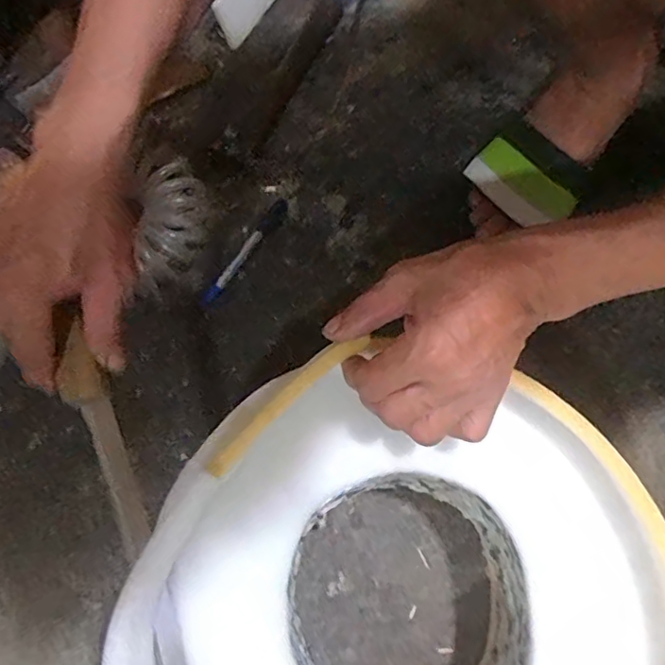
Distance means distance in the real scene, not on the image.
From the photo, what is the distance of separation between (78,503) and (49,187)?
26.9cm

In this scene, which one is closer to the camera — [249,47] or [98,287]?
[98,287]

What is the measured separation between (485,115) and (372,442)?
400 mm

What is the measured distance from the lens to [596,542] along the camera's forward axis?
36.4 centimetres

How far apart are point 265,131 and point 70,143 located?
30.8cm

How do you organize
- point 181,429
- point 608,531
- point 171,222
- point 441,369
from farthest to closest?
point 171,222 → point 181,429 → point 608,531 → point 441,369

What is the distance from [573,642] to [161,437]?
33.2 cm

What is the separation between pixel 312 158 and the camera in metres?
0.574

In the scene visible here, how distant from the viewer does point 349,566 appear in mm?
438

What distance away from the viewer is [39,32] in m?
0.555

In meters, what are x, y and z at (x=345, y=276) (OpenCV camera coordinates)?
(0.012, -0.053, 0.525)

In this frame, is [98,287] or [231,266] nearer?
[98,287]

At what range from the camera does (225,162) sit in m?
0.554

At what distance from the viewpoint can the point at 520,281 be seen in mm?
298

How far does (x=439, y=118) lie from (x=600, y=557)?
1.447 feet

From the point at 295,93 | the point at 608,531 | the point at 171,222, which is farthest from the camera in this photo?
the point at 295,93

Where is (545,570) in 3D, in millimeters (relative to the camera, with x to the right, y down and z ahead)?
(136, 151, 357)

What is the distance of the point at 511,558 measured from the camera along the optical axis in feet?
1.205

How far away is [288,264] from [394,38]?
1.041 feet

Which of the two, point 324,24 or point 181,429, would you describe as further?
point 324,24

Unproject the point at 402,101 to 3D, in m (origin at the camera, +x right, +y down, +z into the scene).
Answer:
(0.076, -0.248, 0.602)

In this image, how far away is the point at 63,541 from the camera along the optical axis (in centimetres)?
44.4

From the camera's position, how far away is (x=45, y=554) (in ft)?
1.446
